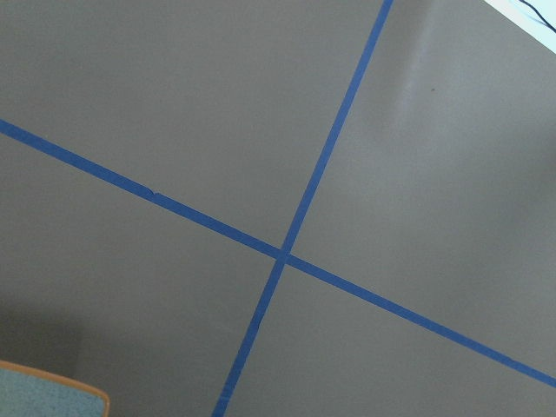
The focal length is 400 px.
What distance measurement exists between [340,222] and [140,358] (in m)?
0.225

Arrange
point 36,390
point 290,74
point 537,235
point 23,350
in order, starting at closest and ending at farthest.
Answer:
point 36,390 → point 23,350 → point 290,74 → point 537,235

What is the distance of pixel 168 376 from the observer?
34.7 centimetres

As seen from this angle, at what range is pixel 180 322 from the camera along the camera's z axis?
1.163 ft

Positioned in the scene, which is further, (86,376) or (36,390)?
(86,376)

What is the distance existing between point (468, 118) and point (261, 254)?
30.0 cm

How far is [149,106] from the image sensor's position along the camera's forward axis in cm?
36.5

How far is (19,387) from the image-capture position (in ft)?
0.875

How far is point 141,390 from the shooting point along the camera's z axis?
0.340m

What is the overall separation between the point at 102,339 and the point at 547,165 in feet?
1.792

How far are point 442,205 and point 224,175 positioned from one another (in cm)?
24.9

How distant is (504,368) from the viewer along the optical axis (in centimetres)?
46.0

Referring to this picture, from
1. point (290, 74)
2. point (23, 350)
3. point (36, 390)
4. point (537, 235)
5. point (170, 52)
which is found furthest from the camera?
point (537, 235)

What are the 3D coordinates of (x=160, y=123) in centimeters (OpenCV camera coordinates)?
(-10.7, -7.8, 36.6)

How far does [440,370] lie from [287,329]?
0.594 ft

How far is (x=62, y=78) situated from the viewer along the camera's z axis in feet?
1.129

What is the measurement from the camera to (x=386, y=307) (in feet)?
1.378

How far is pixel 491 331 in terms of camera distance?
459mm

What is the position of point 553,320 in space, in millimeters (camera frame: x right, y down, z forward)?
(337, 135, 490)

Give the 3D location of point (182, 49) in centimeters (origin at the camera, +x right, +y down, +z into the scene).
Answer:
(-9.0, -15.1, 37.9)

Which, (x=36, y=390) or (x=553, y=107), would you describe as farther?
(x=553, y=107)

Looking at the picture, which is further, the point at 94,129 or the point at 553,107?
the point at 553,107

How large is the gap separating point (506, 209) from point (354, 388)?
279mm
